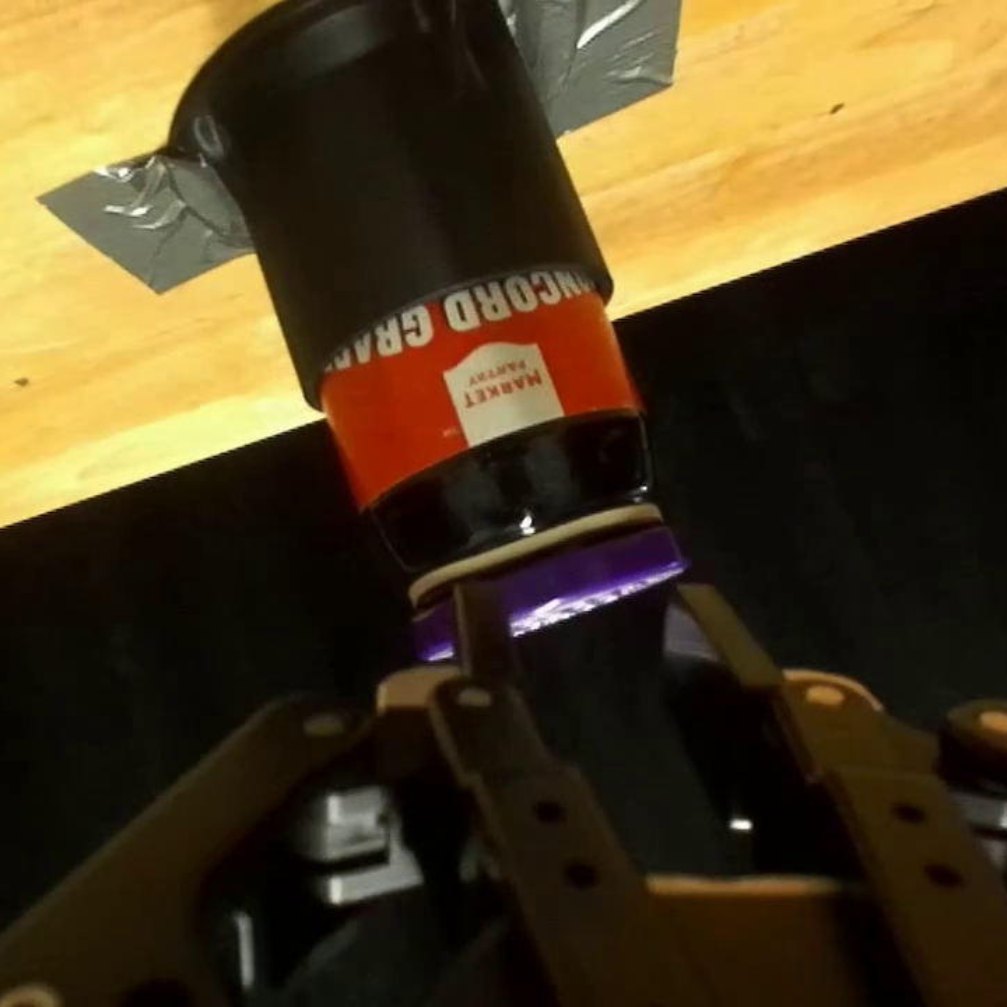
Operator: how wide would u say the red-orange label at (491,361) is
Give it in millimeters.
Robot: 31 mm
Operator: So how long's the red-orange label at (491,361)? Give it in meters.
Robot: 0.064 m
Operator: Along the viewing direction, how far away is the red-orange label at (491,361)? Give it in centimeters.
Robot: 20.7 cm
